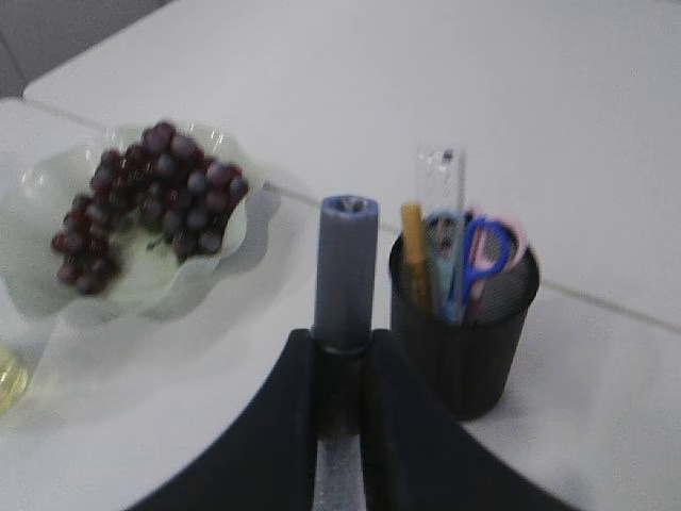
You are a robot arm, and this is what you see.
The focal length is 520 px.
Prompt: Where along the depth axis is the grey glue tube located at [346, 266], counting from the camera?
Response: 10 cm

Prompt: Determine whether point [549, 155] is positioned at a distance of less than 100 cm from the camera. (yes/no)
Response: yes

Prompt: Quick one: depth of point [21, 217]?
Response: 45 cm

